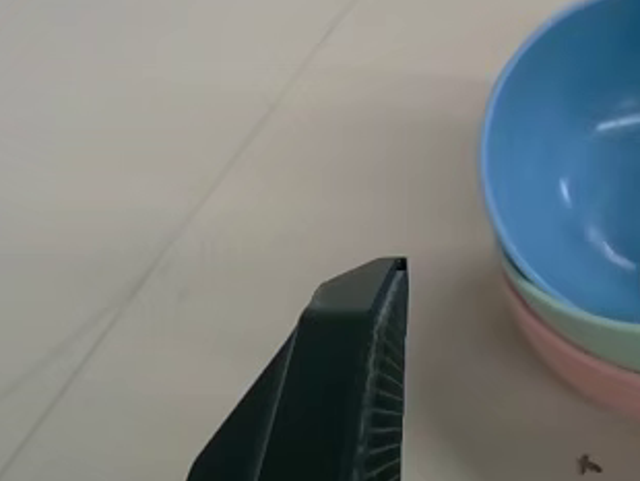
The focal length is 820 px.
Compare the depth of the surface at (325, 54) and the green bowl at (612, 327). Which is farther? surface at (325, 54)
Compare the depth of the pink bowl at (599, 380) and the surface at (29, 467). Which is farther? surface at (29, 467)
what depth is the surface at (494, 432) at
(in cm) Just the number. 27.9
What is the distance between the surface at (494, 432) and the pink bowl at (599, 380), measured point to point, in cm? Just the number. 4.2
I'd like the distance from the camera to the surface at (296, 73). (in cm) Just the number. 48.6
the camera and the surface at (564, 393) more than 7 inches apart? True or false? true
